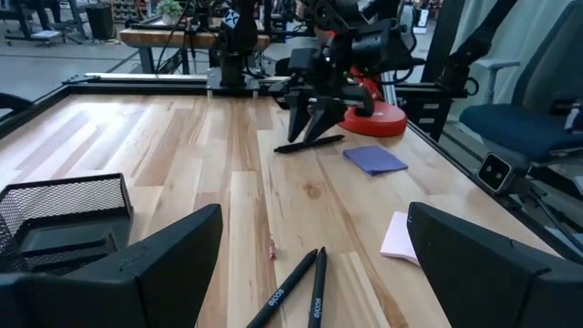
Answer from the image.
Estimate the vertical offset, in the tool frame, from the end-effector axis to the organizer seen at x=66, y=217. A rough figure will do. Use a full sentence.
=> For the arm to point straight at the organizer seen at x=66, y=217, its up/down shift in the gripper's own frame is 0.11 metres down.
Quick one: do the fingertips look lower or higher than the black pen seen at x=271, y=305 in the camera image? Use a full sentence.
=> The fingertips are higher in the camera image.
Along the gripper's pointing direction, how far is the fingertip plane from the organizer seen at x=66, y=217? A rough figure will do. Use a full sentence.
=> Counting only the direction the gripper points, the organizer seen at x=66, y=217 is ahead of the jaw tips by 0.19 metres.
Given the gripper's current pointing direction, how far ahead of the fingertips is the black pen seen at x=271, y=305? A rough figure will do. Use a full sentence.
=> The forward offset of the black pen seen at x=271, y=305 from the gripper's fingertips along the tool axis is 0.10 metres.
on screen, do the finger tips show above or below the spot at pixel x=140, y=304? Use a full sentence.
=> In the shot, the finger tips are above the spot at pixel x=140, y=304.
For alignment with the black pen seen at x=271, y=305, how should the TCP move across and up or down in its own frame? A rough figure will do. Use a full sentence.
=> The in-plane displacement from the gripper axis to the black pen seen at x=271, y=305 amounts to 0.03 metres left and 0.14 metres down.
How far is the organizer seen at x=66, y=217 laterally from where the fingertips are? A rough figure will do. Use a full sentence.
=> For the fingers to line up with the organizer seen at x=66, y=217, the hand should shift 0.26 metres left.
